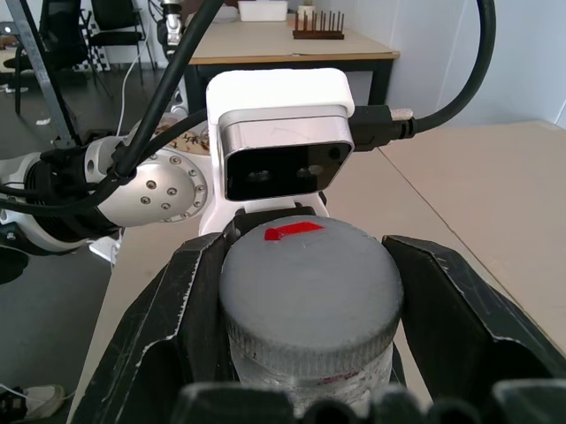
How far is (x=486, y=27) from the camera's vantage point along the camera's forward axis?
12.2 cm

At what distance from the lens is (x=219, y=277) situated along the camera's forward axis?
93 millimetres

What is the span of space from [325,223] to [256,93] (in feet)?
0.150

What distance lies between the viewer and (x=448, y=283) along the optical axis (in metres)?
0.069

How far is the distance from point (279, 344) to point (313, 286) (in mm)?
17

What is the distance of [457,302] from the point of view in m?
0.065

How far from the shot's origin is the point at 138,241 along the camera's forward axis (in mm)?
415

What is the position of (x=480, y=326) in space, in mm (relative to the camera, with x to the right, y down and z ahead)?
(35, 20, 60)

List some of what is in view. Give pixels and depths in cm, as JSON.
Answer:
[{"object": "round ribbed grey lid", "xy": [309, 291], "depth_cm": 8.3}]

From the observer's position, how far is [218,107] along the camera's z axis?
0.348ft

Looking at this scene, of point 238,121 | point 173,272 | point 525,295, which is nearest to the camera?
point 173,272

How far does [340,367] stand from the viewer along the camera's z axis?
0.244 feet

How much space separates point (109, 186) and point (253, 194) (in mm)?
71

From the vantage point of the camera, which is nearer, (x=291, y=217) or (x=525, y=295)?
(x=291, y=217)

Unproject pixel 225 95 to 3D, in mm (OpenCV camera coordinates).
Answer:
(-16, -35, 106)

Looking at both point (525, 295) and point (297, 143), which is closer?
point (297, 143)

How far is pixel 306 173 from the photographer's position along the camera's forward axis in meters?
0.124

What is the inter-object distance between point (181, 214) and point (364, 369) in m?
0.178
